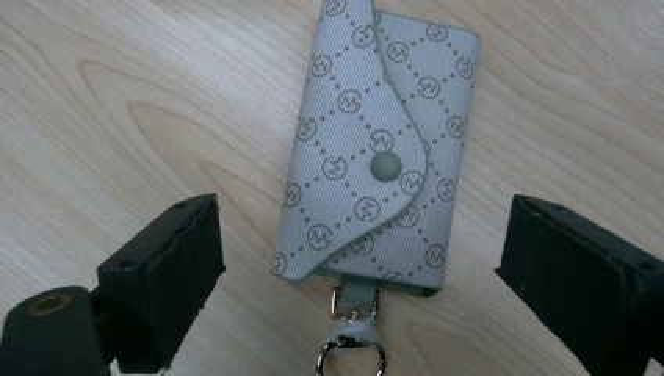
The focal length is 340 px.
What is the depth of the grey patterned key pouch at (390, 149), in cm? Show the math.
Real size ≈ 6.2 cm
Endpoints: (294, 134), (460, 160)
Size in the image = √((460 - 294)² + (160 - 134)²) = 168 px
Depth = focal length × real size / size in the image = 340 × 6.2 / 168 = 12.5 cm
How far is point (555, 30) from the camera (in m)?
0.15
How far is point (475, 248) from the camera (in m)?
0.14
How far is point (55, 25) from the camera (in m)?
0.14
